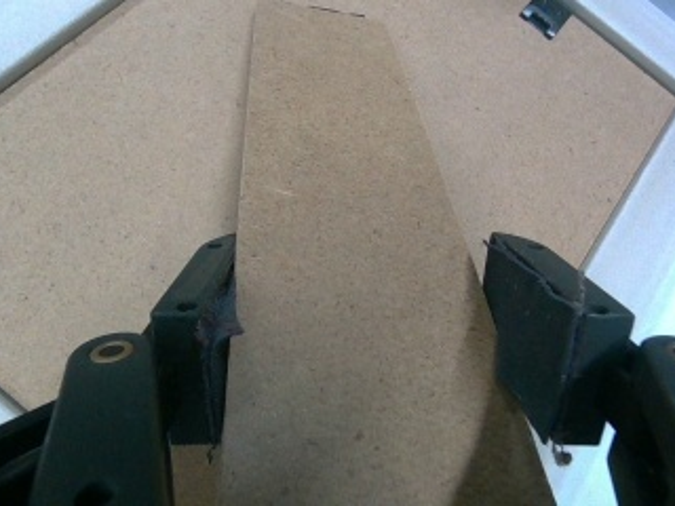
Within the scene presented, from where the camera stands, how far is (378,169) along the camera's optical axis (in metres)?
0.121

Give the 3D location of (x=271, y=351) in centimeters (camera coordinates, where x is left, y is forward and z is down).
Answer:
(1.2, 8.2, 1.8)

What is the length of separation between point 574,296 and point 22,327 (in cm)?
14.1

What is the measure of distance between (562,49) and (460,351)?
0.572 feet

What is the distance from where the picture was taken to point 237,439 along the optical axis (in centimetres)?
7.3

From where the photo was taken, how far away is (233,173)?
0.152 meters

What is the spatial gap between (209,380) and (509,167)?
0.145 metres

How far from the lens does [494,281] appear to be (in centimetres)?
9.4

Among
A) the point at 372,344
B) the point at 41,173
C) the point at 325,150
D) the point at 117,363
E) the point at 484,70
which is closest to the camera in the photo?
the point at 117,363

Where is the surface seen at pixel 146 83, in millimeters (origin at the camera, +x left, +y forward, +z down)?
(71, 167, -63)

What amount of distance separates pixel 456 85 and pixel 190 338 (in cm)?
16.5

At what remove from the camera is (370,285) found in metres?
0.094

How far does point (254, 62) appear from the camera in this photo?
0.492 feet

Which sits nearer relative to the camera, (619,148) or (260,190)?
(260,190)

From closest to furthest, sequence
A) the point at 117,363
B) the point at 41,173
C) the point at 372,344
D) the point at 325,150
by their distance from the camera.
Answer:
the point at 117,363 < the point at 372,344 < the point at 325,150 < the point at 41,173

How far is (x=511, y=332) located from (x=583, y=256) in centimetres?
9.3

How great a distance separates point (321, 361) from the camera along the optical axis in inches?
3.23

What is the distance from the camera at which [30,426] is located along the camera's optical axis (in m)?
0.061

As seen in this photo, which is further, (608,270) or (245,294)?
(608,270)

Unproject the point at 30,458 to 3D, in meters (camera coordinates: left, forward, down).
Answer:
(0.041, 0.059, 0.027)

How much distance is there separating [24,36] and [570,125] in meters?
0.210

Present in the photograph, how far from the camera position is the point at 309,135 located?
125 millimetres

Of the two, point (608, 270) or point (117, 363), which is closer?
point (117, 363)
